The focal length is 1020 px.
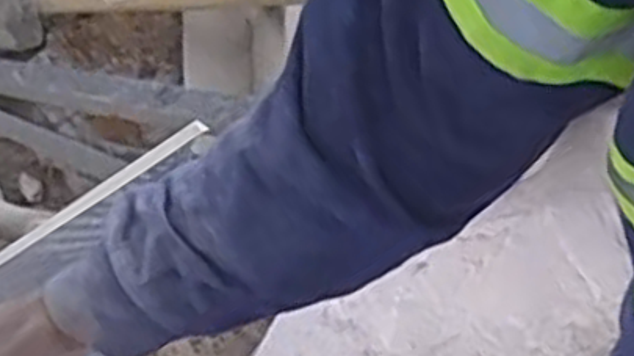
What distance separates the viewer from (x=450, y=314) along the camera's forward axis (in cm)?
69.4

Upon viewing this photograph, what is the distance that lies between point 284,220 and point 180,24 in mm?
478

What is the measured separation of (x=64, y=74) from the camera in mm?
842

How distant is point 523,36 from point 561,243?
1.177ft

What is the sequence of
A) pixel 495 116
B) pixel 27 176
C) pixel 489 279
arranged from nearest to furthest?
1. pixel 495 116
2. pixel 489 279
3. pixel 27 176

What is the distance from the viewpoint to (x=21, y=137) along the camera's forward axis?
858mm

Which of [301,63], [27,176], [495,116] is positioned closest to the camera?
[495,116]

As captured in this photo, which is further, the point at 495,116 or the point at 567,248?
the point at 567,248

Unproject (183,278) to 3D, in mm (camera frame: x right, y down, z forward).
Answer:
(-65, 49, 495)

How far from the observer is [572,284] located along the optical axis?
704 mm

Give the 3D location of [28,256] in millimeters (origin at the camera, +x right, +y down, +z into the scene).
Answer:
(-214, 58, 752)

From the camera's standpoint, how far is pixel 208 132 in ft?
2.491

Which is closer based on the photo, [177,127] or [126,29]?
[177,127]

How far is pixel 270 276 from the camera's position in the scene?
0.493 metres

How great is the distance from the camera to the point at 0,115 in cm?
85.0

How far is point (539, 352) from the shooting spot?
682mm

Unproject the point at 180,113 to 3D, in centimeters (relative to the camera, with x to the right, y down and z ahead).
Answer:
(-10.4, -4.9, 77.5)

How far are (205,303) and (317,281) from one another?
0.181 feet

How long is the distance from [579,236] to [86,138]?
1.356 ft

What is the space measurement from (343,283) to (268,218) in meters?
0.054

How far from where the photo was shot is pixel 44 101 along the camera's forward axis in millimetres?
845

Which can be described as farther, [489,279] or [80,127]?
[80,127]

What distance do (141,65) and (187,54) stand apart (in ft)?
0.181
